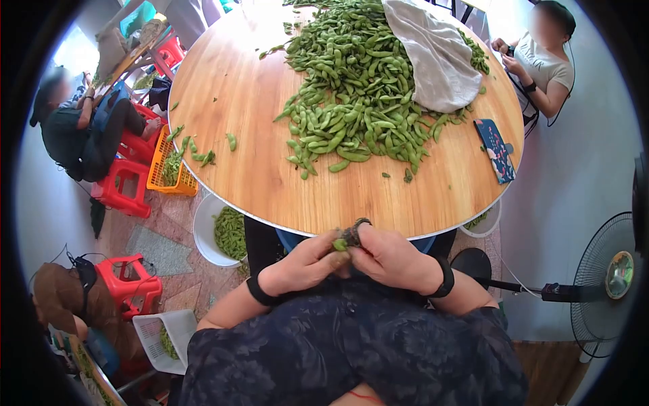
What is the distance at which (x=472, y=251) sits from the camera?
1.07 metres

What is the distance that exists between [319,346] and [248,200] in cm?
26.2

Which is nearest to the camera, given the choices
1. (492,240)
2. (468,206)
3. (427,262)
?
(427,262)

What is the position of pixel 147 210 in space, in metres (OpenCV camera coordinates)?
(-1.362, 0.036, 1.071)

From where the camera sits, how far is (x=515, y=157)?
1.244 feet

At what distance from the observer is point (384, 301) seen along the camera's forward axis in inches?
9.89

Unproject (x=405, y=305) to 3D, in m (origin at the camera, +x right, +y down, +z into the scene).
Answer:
(0.099, 0.135, 0.244)

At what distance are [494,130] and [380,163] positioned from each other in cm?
33.6

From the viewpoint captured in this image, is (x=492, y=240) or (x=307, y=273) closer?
(x=307, y=273)

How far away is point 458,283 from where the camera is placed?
260 mm

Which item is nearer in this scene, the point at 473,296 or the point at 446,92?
the point at 473,296

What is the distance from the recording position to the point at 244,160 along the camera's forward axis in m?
0.36

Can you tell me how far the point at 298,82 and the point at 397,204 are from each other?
33.0 cm

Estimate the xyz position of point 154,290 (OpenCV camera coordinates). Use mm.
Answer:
(-1237, 592, 944)

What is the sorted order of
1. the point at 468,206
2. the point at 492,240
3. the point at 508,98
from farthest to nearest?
the point at 492,240, the point at 508,98, the point at 468,206

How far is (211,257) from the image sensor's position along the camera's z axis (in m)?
0.70

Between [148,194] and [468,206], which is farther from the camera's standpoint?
[148,194]

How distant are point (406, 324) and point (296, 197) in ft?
0.84

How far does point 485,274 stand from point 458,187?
3.661 feet

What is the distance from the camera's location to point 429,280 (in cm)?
23.8

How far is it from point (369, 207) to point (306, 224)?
10.8 centimetres

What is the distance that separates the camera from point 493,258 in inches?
41.34

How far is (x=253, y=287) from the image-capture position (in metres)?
0.27
